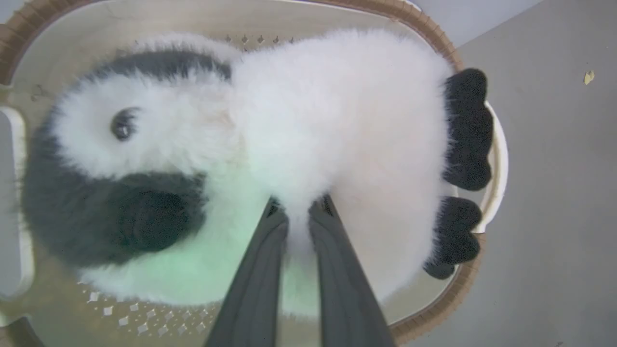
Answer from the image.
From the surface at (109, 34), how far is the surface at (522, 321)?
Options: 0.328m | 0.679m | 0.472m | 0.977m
0.679m
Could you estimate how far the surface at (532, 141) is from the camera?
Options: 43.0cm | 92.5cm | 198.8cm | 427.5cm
43.0cm
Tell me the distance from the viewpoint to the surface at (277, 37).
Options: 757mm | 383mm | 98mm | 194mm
194mm
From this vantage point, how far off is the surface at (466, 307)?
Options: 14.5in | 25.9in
14.5in
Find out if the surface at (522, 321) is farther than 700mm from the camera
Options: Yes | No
No
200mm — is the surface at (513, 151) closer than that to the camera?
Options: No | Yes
No
